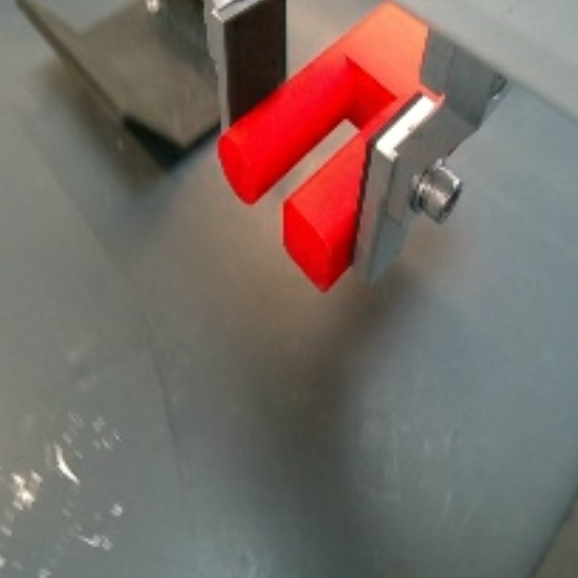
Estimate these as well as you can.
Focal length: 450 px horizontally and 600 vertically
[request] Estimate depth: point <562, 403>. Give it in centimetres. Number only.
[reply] 17.4
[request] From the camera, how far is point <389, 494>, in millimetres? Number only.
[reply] 159
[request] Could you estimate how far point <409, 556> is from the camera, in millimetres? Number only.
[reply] 150
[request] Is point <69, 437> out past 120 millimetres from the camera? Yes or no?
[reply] yes
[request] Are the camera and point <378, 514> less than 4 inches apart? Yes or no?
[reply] no
